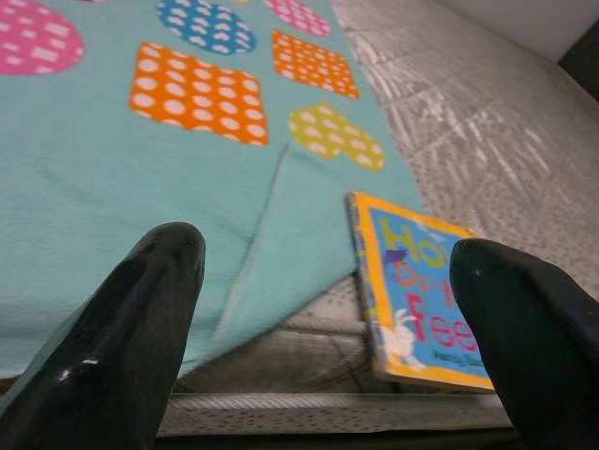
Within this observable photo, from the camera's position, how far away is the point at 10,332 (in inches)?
8.10

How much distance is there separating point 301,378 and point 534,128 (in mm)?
865

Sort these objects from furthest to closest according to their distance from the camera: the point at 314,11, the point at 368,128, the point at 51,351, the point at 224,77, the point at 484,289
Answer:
the point at 314,11 > the point at 368,128 > the point at 224,77 > the point at 484,289 > the point at 51,351

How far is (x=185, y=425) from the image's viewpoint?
1.099 feet

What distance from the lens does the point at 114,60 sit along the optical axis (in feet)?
1.26

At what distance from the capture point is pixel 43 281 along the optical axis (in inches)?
8.68

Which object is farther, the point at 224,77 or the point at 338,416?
the point at 224,77

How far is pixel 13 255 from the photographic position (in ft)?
0.73

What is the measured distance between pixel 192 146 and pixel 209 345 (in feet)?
0.63

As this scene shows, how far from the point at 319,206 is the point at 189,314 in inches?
10.70

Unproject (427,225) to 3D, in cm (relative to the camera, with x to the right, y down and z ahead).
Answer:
(13.5, 0.1, 40.9)

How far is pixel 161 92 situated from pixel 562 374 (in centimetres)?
39.7

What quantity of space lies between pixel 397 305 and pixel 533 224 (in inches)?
13.91

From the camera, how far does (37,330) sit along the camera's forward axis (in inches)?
8.27

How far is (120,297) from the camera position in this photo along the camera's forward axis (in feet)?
0.21

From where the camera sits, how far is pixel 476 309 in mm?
89

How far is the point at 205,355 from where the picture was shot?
0.740 feet

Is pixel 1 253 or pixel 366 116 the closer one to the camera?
pixel 1 253

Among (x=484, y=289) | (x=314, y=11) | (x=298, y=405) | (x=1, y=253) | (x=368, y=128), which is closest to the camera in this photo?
(x=484, y=289)

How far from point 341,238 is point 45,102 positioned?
0.864 feet

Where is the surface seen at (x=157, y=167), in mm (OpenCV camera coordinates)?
(-114, -47, 315)

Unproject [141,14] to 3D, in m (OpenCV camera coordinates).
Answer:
(-0.188, -0.250, 0.462)

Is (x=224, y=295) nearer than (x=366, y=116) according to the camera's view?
Yes
